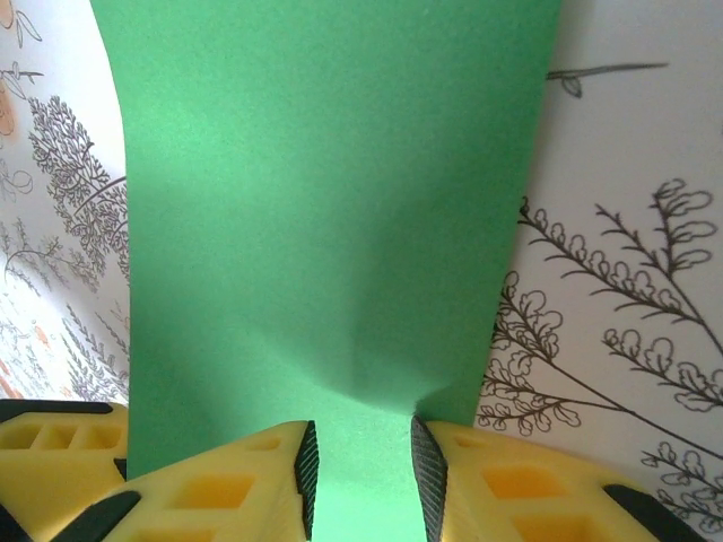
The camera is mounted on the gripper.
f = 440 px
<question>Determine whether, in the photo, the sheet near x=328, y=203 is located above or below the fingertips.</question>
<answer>above</answer>
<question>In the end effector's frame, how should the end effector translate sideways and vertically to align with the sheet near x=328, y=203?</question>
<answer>8 millimeters to the left, 49 millimeters up</answer>
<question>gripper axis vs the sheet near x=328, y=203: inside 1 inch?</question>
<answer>no</answer>
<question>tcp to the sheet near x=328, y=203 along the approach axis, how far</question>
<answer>approximately 6 millimeters</answer>
